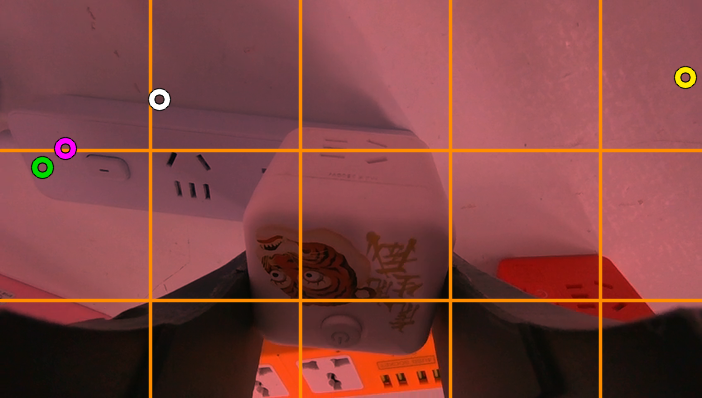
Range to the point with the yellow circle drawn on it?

5.7 in

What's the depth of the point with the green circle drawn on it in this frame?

6.1 in

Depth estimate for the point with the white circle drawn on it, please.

6.4 in

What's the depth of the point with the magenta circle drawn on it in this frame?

5.9 in

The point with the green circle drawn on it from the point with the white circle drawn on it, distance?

2.2 in

